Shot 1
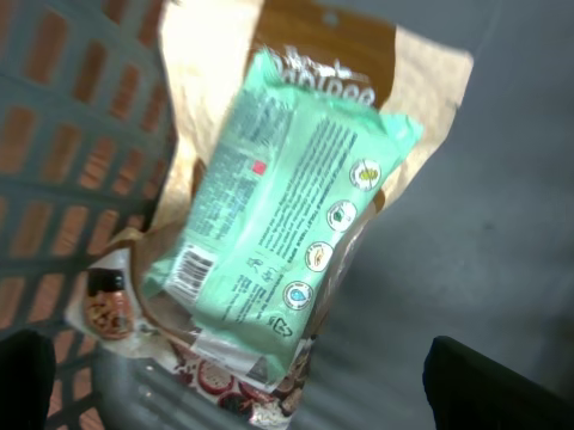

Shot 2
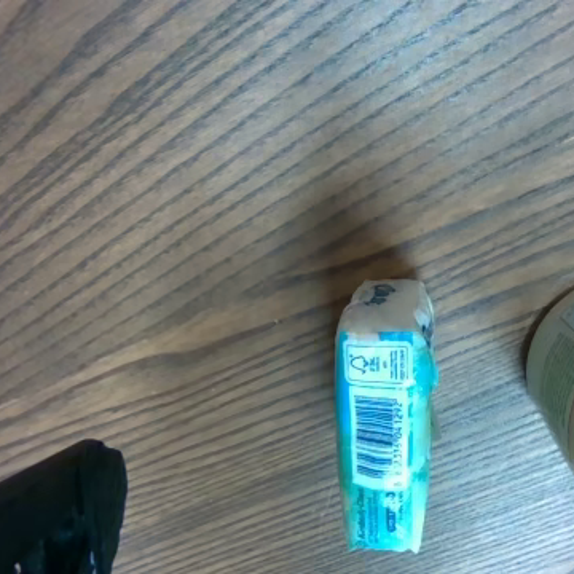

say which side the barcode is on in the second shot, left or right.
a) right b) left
a
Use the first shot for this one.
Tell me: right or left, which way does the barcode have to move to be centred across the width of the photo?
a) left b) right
b
